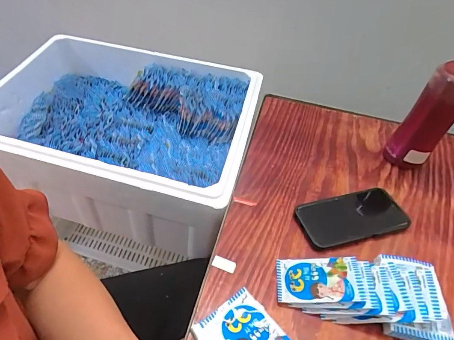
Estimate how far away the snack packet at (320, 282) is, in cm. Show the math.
Edge pixels: (276, 281), (364, 279)
Actual size ~ 11.7 cm
Size in the image = sqrt((364 - 276)**2 + (281 - 279)**2) = 88 px
Focal length ~ 320 px
Depth = focal length * actual size / size in the image = 320 * 11.7 / 88 = 42.5 cm
